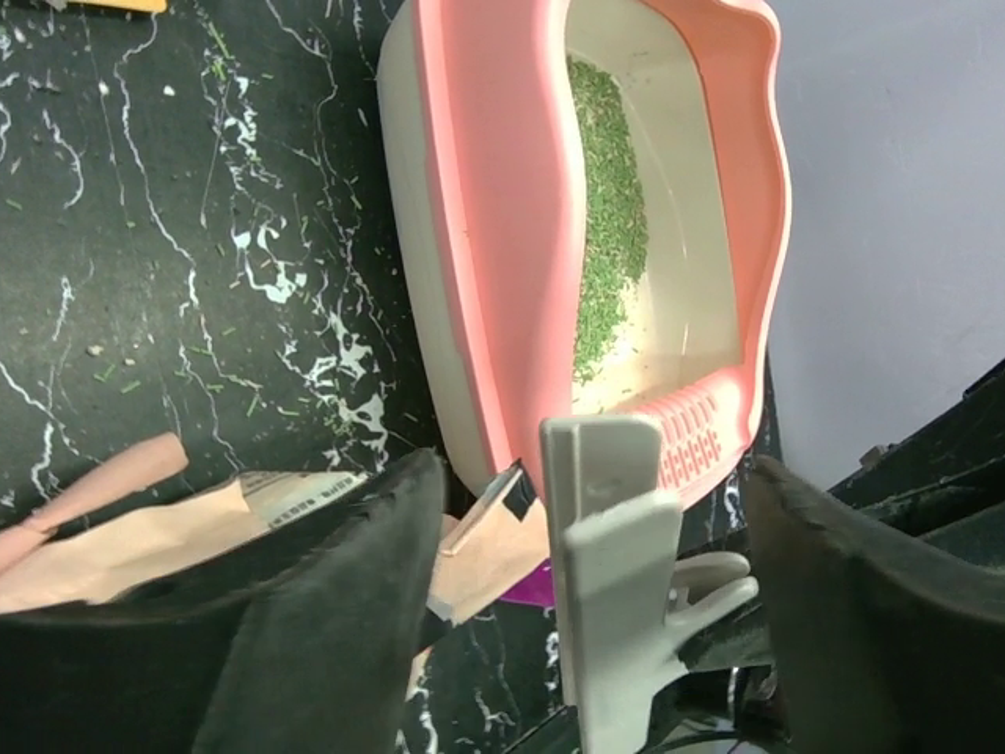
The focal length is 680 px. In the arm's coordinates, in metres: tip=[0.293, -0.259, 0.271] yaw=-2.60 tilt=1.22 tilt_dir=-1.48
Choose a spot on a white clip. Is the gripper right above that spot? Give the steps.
White clip: pixel (639, 600)
Where the gripper would land: (175, 466)
Gap right in the picture: about -0.010 m, after correcting for the viewing angle (in raw pixels, the point is right of the landing spot)
Gap up in the picture: about -0.025 m
Picture right, in the arm's axes = (cos(yaw), sin(yaw)) = (cos(-2.60), sin(-2.60)) = (-0.857, -0.516)
Picture up, in the arm's axes = (-sin(yaw), cos(yaw)) = (0.516, -0.857)
Move = gap right * picture right + gap up * picture up = -0.010 * (-0.857, -0.516) + (-0.025) * (0.516, -0.857) = (-0.004, 0.027) m
Target = tip + move = (0.293, -0.259) + (-0.004, 0.027) = (0.289, -0.232) m
Length of the move = sqrt((-0.004)^2 + 0.027^2) = 0.027 m
Lined up (within 0.02 m)? 0.027 >= 0.02, so no
